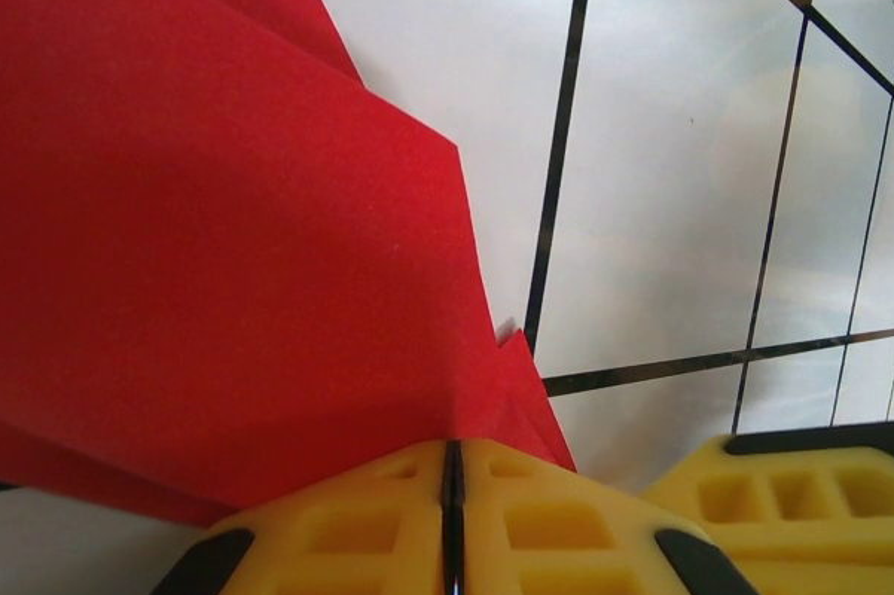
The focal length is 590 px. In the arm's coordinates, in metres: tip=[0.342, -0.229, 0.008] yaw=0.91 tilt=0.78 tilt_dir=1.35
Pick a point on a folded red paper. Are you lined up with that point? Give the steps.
Folded red paper: pixel (194, 262)
Spot straight below the gripper: (447, 461)
Error right in the image ~ -0.037 m
Error up in the image ~ 0.037 m
Image right, in the arm's axes = (cos(yaw), sin(yaw)) = (cos(0.91), sin(0.91)) = (0.614, 0.790)
Image up, in the arm's axes = (-sin(yaw), cos(yaw)) = (-0.790, 0.614)
Move = error right * image right + error up * image up = -0.037 * (0.614, 0.790) + 0.037 * (-0.790, 0.614) = (-0.052, -0.007) m
Target = tip + move = (0.342, -0.229) + (-0.052, -0.007) = (0.290, -0.236) m
Distance to move = sqrt((-0.052)**2 + (-0.007)**2) = 0.052 m
Lined up (within 0.02 m)? 0.052 >= 0.02, so no
